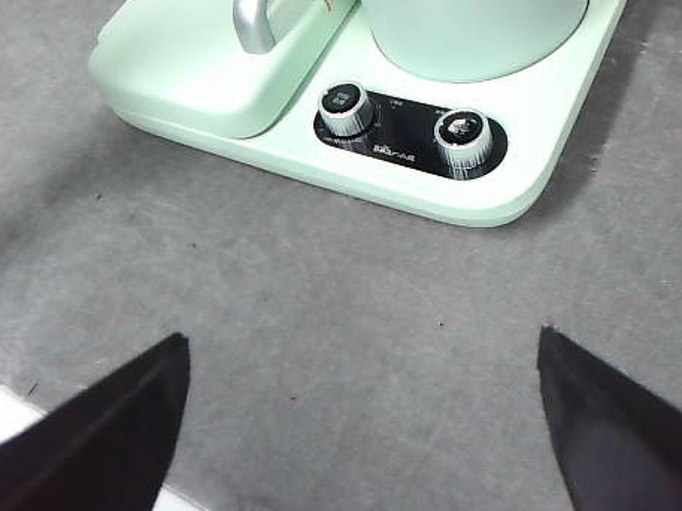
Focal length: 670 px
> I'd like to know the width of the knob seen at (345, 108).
Approx. 3.1 centimetres.
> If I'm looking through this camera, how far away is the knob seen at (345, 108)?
Approx. 43.5 centimetres.
